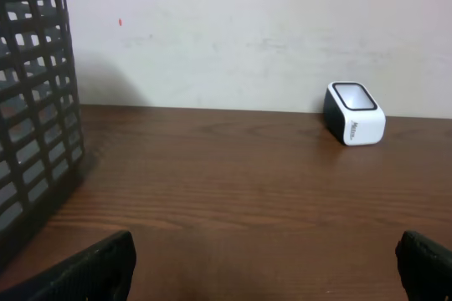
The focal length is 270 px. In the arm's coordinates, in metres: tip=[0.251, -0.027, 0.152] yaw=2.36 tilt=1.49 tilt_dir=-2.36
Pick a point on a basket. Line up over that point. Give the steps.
Basket: at (38, 125)
Spot straight below the gripper: below the image
Offset right in the image ≈ -0.208 m
Offset up in the image ≈ 0.163 m
Image right, in the arm's axes = (cos(yaw), sin(yaw)) = (cos(2.36), sin(2.36)) = (-0.710, 0.704)
Image up, in the arm's axes = (-sin(yaw), cos(yaw)) = (-0.704, -0.710)
Move = offset right × image right + offset up × image up = -0.208 × (-0.710, 0.704) + 0.163 × (-0.704, -0.710) = (0.033, -0.262) m
New position = tip + move = (0.251, -0.027) + (0.033, -0.262) = (0.284, -0.289) m
Length of the move = √(0.033² + (-0.262)²) = 0.264 m
Lined up before moving (within 0.02 m)? 0.264 ≥ 0.02, so no
